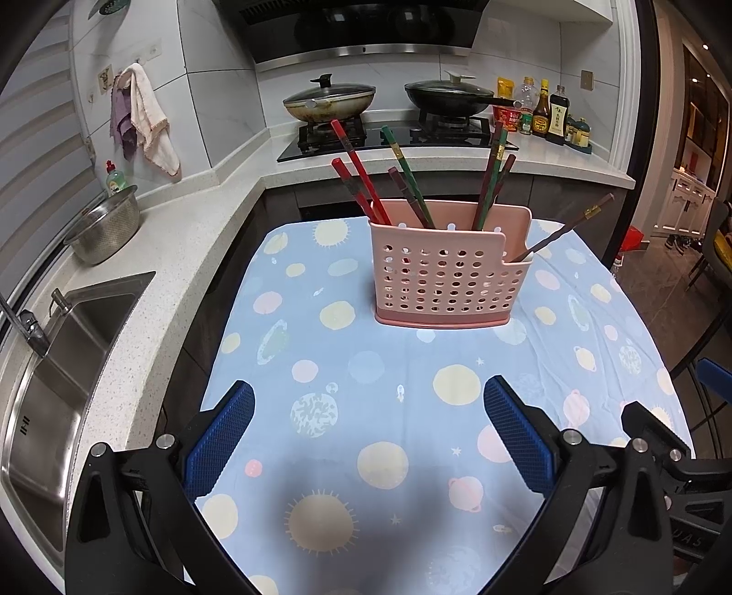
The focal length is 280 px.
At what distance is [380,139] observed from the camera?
2.626 feet

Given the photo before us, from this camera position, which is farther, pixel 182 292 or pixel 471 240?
pixel 182 292

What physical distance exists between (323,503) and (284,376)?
0.505ft

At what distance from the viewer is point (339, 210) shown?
778mm

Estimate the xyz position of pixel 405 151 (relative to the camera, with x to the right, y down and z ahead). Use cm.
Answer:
(10.8, -40.3, 70.2)

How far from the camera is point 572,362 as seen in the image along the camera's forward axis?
0.947 feet

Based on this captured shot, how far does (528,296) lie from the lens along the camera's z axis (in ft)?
1.231

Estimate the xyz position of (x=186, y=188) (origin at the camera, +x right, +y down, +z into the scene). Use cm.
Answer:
(-52.8, -31.7, 65.9)

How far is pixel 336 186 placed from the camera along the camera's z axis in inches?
28.37

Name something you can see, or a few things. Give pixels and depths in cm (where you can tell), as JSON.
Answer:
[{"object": "steel bowl", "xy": [103, 224]}, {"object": "pink perforated utensil holder", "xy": [451, 279], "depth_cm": 29.6}, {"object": "blue tablecloth", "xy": [366, 366], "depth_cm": 32.0}, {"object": "sink", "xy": [60, 366]}]

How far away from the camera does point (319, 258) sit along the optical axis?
0.470 m

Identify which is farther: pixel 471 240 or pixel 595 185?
pixel 595 185

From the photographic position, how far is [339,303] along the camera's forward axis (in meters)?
0.391

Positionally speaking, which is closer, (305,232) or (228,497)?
(228,497)

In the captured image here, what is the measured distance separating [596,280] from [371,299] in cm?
41.5

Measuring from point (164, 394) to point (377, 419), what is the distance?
10.64 inches

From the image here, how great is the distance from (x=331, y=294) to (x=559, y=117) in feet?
3.779

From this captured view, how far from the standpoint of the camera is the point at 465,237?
25.5 centimetres
